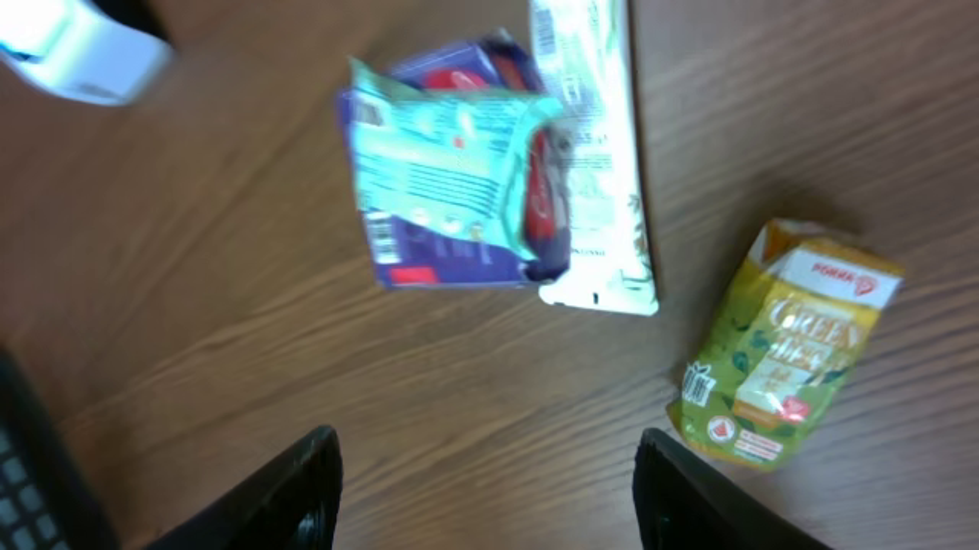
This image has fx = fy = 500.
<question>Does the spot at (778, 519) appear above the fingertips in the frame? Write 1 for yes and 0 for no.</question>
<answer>0</answer>
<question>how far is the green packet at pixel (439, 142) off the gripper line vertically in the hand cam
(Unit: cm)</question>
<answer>up: 2.8</answer>
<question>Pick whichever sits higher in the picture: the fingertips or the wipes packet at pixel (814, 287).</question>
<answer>the wipes packet at pixel (814, 287)</answer>
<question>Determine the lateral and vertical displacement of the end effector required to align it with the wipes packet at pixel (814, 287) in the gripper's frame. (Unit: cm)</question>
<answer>right: 15.7 / down: 3.3</answer>
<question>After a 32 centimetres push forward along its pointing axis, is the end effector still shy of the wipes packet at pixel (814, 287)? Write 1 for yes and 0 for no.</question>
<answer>0</answer>
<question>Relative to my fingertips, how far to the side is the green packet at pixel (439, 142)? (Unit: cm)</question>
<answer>left: 2.3</answer>
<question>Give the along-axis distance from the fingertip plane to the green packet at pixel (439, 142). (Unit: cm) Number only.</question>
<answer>17.5</answer>
